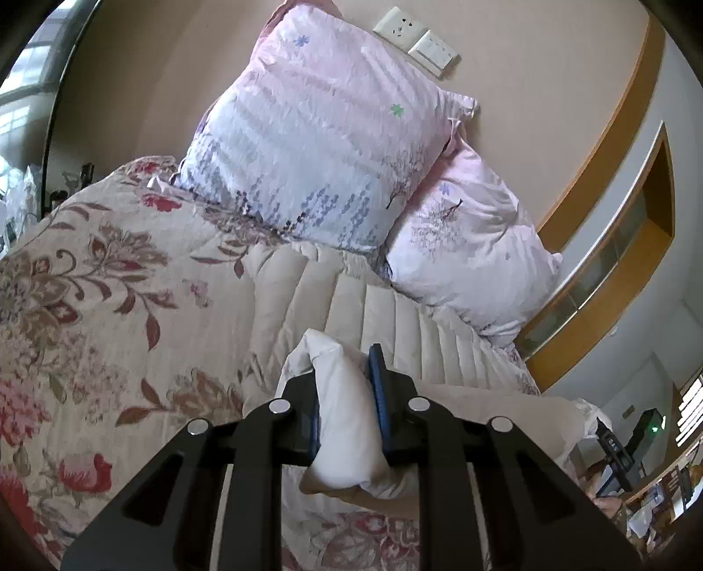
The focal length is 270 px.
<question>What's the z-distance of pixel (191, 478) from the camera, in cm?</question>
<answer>Pixel (191, 478) sits about 4.3 centimeters away.</answer>
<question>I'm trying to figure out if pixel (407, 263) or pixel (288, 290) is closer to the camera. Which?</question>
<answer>Pixel (288, 290) is the nearer one.</answer>
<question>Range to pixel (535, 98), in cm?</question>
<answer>Its depth is about 44.2 centimeters.</answer>
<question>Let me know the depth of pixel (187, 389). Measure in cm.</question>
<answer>Maybe 17.9 centimeters.</answer>
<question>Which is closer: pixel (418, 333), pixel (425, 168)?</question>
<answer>Should be pixel (418, 333).</answer>
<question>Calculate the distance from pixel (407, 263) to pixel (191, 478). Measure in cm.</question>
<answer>49.4 centimeters</answer>
